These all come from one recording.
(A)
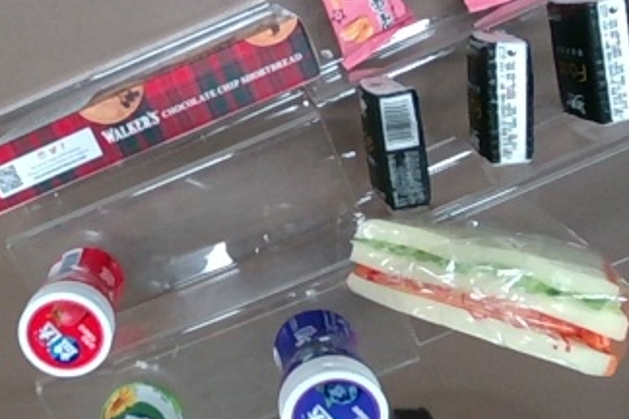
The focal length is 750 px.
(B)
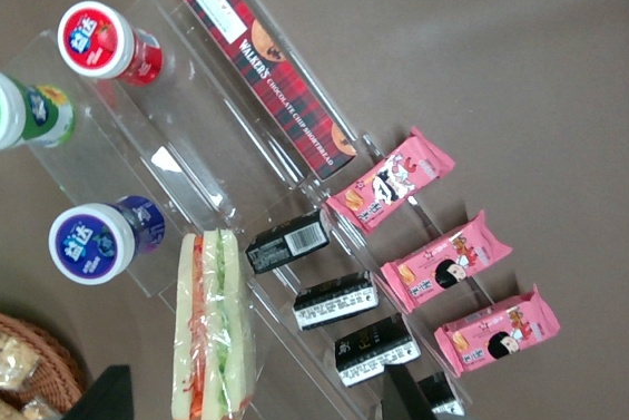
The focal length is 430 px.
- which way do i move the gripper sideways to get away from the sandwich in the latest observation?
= right
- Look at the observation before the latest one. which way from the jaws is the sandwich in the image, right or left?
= right
